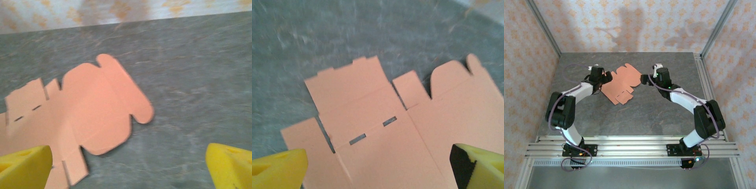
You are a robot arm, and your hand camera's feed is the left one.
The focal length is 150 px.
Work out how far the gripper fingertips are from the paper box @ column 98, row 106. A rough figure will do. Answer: About 22 cm
